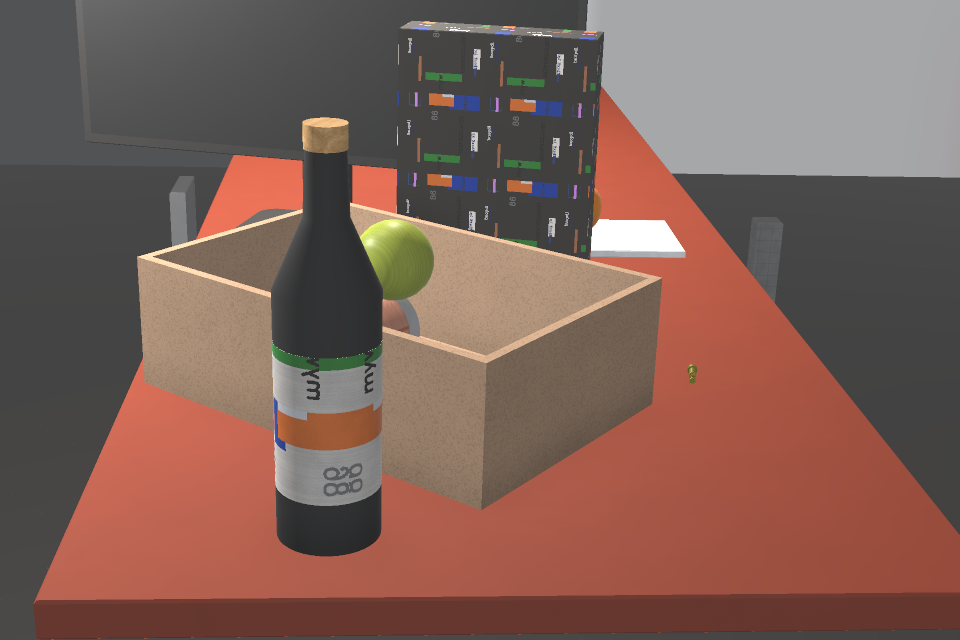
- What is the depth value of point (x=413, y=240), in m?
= 1.21
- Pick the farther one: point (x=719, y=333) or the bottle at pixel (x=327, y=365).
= point (x=719, y=333)
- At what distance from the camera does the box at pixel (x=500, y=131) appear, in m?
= 1.31
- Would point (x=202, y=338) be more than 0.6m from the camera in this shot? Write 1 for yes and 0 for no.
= 1
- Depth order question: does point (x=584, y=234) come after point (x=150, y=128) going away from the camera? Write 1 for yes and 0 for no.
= 0
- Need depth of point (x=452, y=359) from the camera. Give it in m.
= 1.00
